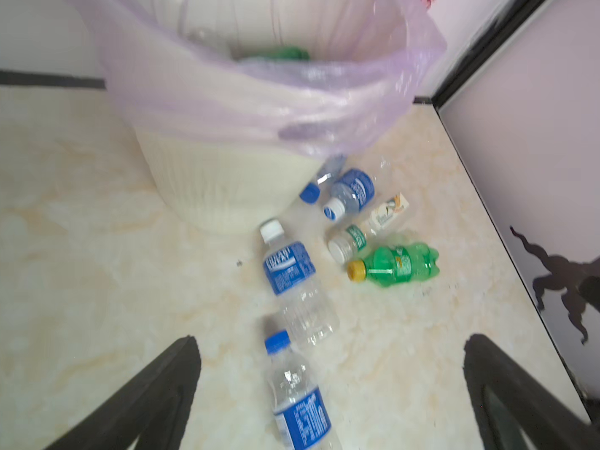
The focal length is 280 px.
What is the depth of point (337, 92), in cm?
17.6
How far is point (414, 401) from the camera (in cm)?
41.6
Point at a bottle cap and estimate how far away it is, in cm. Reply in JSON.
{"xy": [278, 340], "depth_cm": 35.1}
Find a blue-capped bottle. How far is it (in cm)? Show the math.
Pixel: (300, 413)
Edges: (274, 408), (319, 391)
Apparent size = sqrt((319 - 274)^2 + (408 - 391)^2) = 48 px
True size ≈ 5.3 cm
Depth = focal length * true size / apparent size = 280 * 5.3 / 48 = 30.9 cm
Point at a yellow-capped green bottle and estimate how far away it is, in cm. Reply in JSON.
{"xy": [393, 265], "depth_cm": 43.2}
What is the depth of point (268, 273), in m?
0.374
